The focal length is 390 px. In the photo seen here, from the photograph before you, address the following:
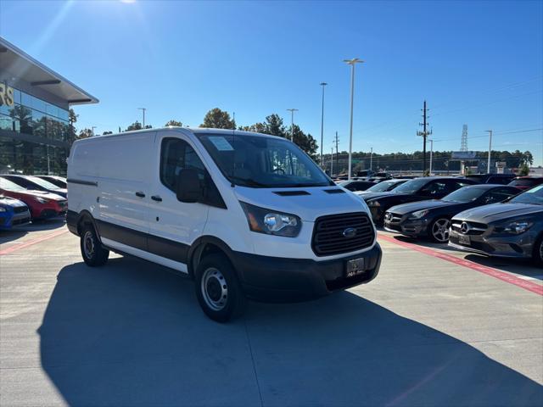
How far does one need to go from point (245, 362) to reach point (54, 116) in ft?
122

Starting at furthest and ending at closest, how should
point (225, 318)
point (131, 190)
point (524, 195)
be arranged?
1. point (524, 195)
2. point (131, 190)
3. point (225, 318)

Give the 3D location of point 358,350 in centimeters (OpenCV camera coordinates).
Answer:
(83, 140, 372)

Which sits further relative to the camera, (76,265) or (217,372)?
(76,265)

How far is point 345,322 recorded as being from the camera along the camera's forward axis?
4.40 meters

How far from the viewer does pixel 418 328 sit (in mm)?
4246

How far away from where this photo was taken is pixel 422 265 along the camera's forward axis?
7.14 metres

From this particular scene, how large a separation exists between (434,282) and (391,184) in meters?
8.81

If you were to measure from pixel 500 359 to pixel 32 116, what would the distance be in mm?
34259

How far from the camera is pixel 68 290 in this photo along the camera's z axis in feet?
18.0

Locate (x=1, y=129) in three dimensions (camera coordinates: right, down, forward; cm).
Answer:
(-1740, -478, 2519)

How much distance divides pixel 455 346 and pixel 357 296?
162 cm

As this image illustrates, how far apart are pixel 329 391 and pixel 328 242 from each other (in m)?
1.42

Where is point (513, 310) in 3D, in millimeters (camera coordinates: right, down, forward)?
(2989, 1325, 4828)

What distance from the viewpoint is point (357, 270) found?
166 inches

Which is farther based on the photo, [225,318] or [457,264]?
[457,264]

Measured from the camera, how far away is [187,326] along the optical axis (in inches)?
167

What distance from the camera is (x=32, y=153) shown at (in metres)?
29.8

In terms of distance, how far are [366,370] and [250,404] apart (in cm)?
109

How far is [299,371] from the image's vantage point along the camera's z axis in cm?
333

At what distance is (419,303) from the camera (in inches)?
201

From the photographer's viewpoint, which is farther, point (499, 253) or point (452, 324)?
point (499, 253)

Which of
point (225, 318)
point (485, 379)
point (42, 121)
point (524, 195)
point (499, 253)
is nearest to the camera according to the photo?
point (485, 379)
